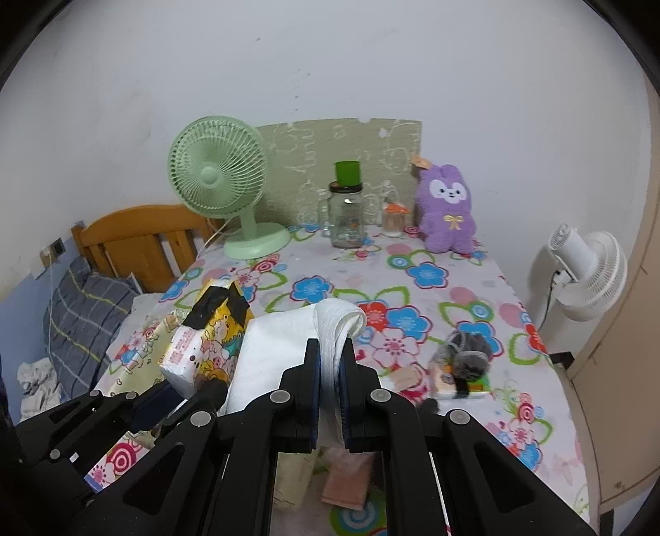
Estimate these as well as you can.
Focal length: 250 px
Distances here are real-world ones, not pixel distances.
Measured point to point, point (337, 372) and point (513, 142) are 72 centimetres apart.
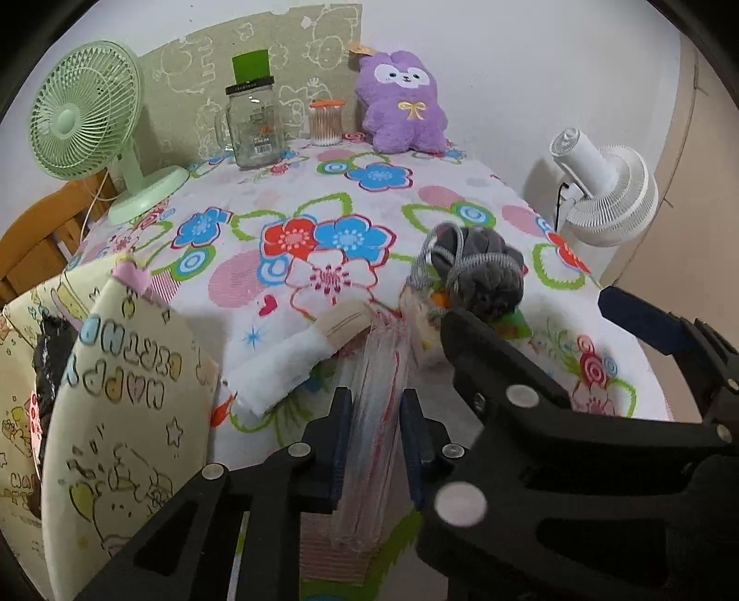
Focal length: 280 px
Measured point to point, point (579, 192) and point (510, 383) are 66 centimetres apart.
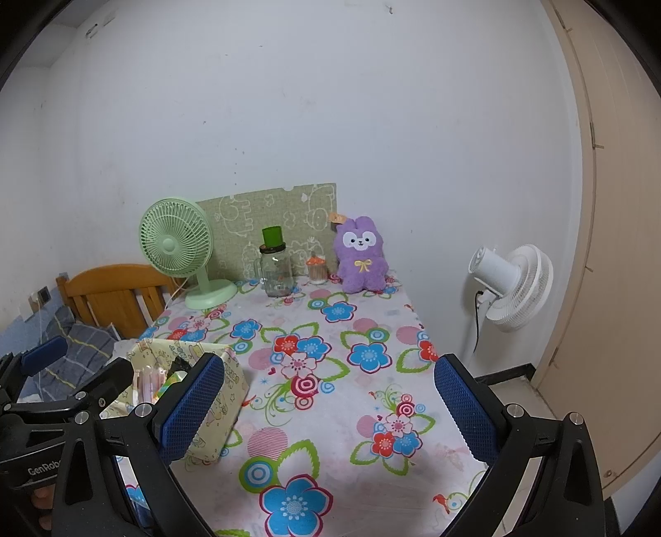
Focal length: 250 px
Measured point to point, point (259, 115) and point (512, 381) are 167 centimetres apart.
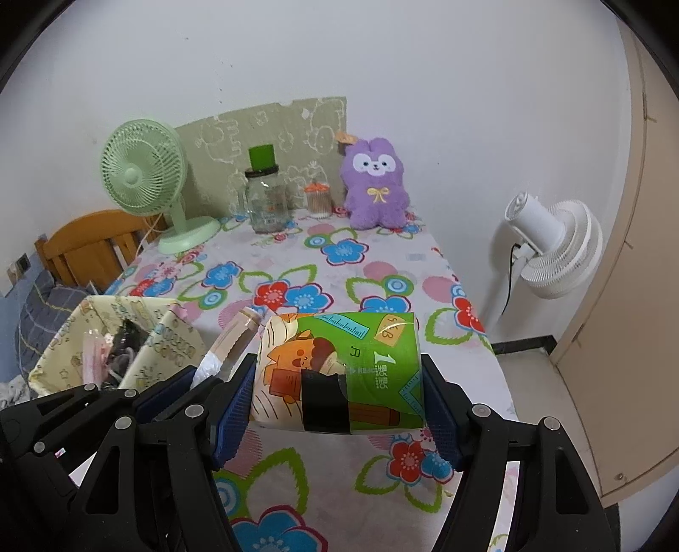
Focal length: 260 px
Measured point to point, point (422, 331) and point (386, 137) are 47 centimetres apart.
